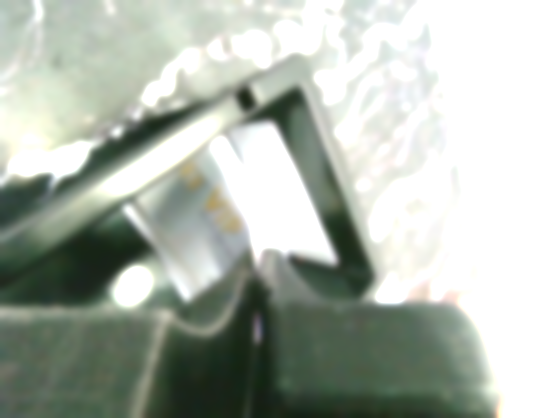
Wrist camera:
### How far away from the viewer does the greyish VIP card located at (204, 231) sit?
The depth is 16.8 cm.

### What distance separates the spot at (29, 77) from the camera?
I'd estimate 13.3 cm.

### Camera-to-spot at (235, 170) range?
Depth: 17.3 cm.

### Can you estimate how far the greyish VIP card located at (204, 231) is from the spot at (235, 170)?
Approximately 3.4 cm.

